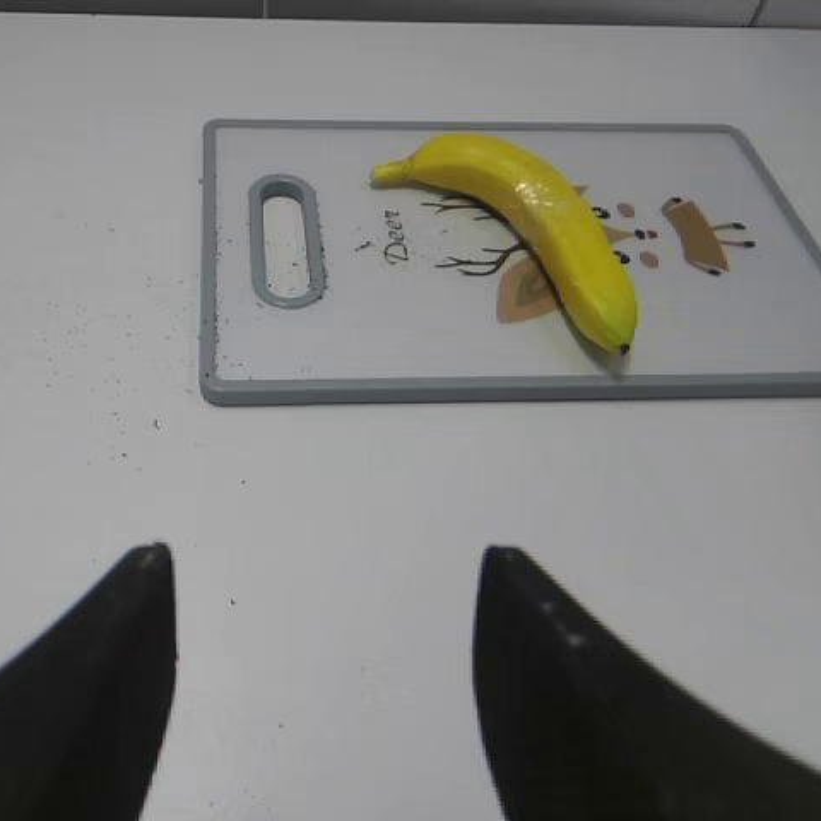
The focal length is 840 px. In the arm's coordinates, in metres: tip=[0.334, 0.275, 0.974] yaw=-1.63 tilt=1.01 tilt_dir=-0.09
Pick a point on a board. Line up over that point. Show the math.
Board: at (230, 257)
Where the gripper would land: below the picture
Error right in the picture ≈ -0.040 m
Error up in the picture ≈ 0.296 m
Picture right, in the arm's axes = (cos(yaw), sin(yaw)) = (cos(-1.63), sin(-1.63)) = (-0.059, -0.998)
Picture up, in the arm's axes = (-sin(yaw), cos(yaw)) = (0.998, -0.059)
Move = error right × picture right + error up × picture up = -0.040 × (-0.059, -0.998) + 0.296 × (0.998, -0.059) = (0.298, 0.022) m
New position = tip + move = (0.334, 0.275) + (0.298, 0.022) = (0.632, 0.297) m
Distance to move = √(0.298² + 0.022²) = 0.299 m
Lined up before moving (within 0.02 m)? 0.299 ≥ 0.02, so no
